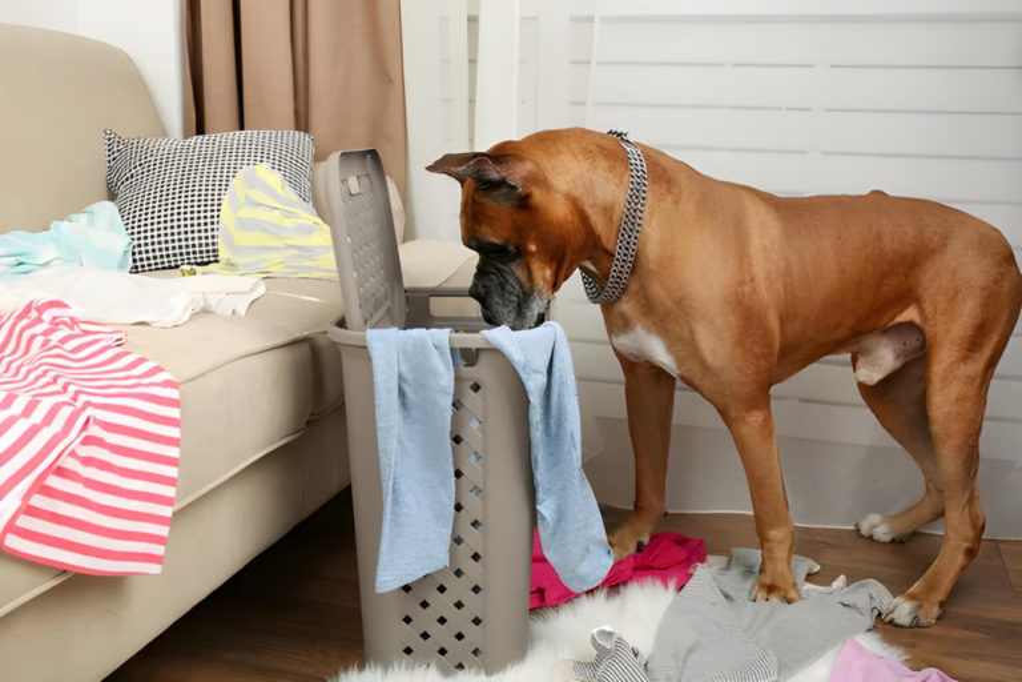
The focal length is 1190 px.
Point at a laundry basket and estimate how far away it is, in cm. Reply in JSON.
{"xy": [479, 449], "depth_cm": 163.0}
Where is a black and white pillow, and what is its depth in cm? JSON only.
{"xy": [192, 187], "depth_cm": 228.3}
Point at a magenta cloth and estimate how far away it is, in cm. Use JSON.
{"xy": [628, 569], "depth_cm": 203.6}
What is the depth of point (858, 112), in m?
2.295
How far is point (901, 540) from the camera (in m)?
2.279
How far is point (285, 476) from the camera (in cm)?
179.8
